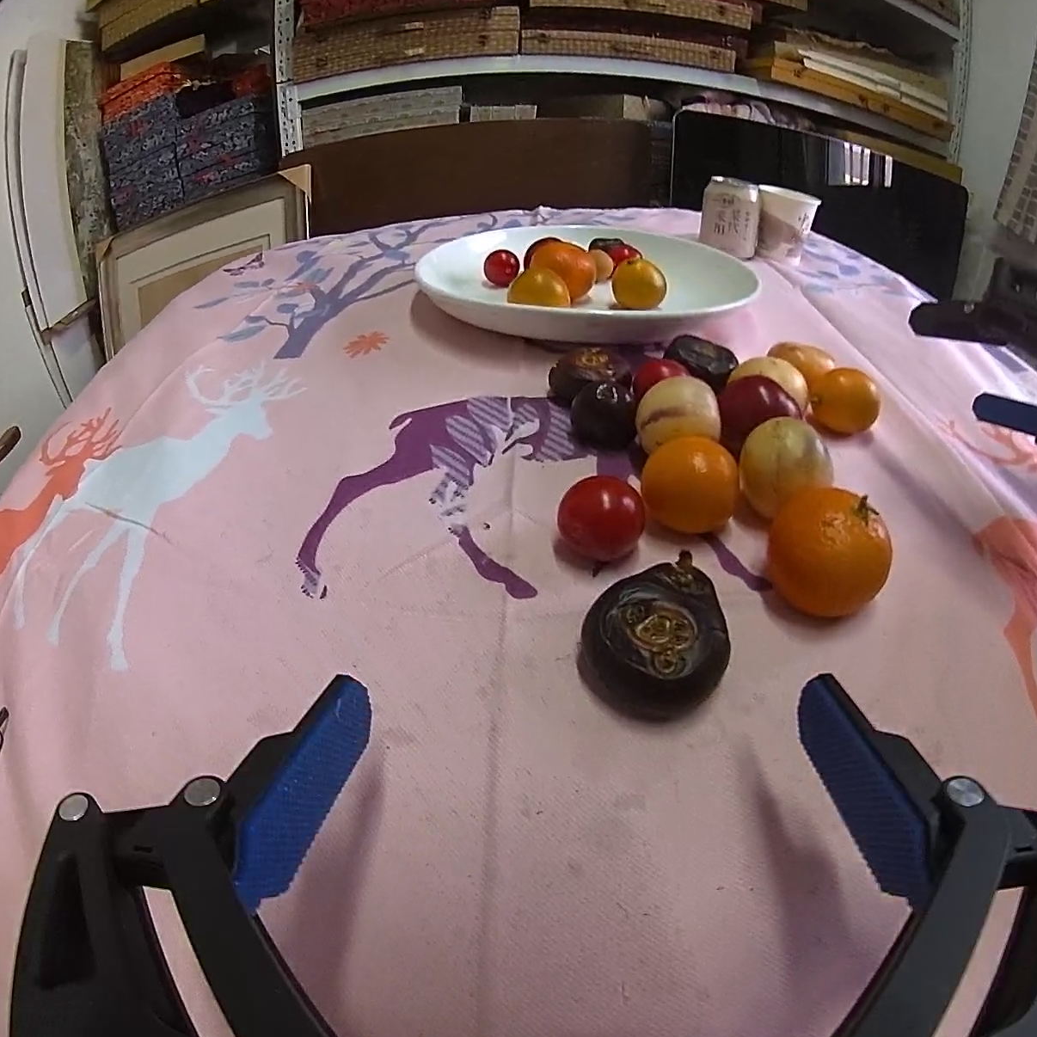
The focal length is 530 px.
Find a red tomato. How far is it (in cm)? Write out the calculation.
Pixel: (602, 516)
Endpoints: (578, 558), (622, 479)
Span in the image = √((622 - 578)² + (558 - 479)²) = 90 px
Real span ≈ 3.1 cm
Distance from the camera = focal length × real span / span in the image = 530 × 3.1 / 90 = 18.3 cm
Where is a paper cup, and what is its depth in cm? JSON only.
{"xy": [788, 223], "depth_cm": 47.1}
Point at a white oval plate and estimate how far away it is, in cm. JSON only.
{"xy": [711, 291], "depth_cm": 37.5}
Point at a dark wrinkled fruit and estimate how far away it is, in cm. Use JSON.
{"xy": [655, 635], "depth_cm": 14.2}
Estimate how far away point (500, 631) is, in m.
0.165
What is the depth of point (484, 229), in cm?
53.6
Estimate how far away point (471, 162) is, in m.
0.973
